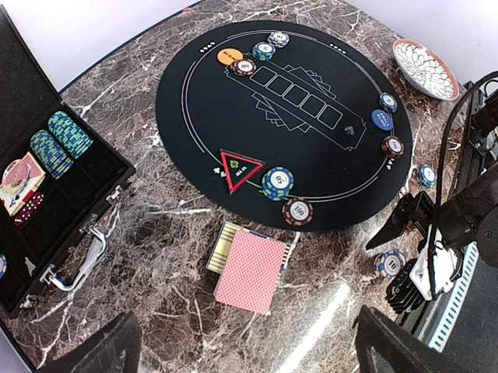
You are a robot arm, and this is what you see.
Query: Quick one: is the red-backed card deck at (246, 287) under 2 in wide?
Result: no
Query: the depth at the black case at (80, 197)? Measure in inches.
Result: 13.0 in
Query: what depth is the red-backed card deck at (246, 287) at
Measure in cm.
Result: 29.4 cm
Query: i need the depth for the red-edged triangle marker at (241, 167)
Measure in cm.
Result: 38.2 cm
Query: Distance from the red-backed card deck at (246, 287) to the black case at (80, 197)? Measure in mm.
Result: 257 mm
